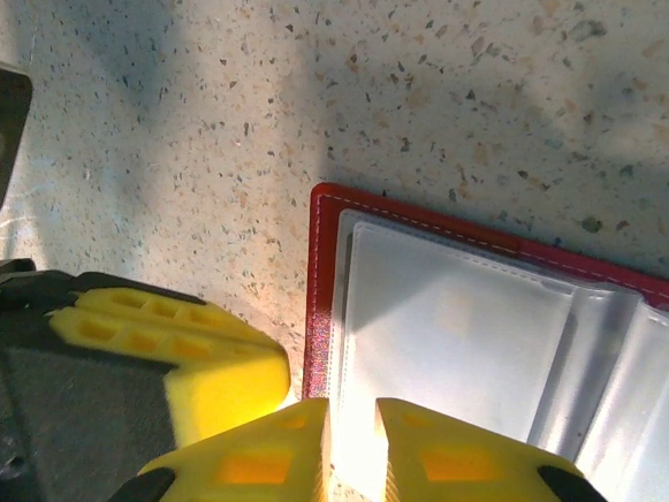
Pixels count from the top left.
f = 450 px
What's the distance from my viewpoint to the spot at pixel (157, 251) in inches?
approx. 8.3 inches
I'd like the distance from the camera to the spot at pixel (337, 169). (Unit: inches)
approx. 5.0 inches
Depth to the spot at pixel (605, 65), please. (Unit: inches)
approx. 3.2 inches
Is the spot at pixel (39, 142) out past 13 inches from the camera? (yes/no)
no
